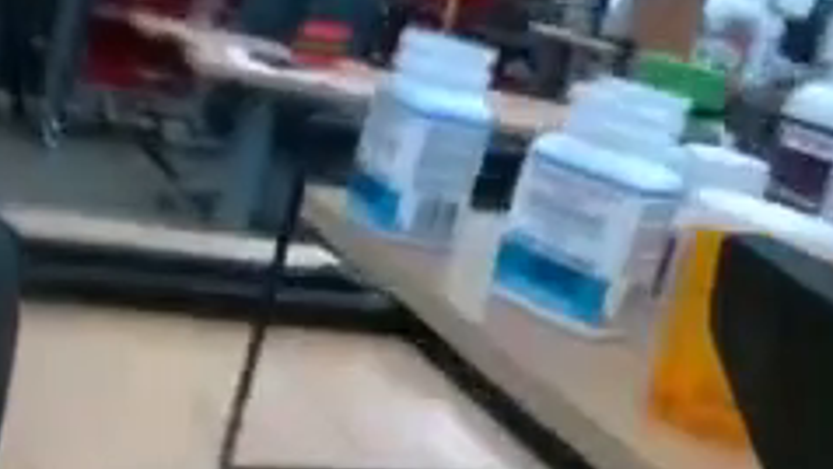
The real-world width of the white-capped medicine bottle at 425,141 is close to 5 centimetres.
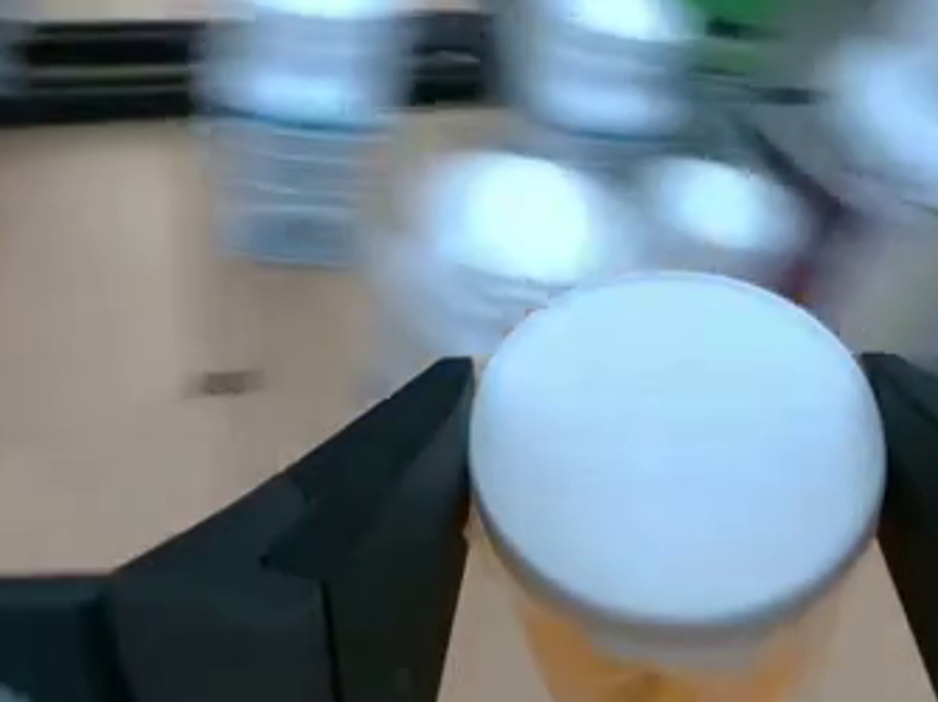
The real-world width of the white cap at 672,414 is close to 4 centimetres.
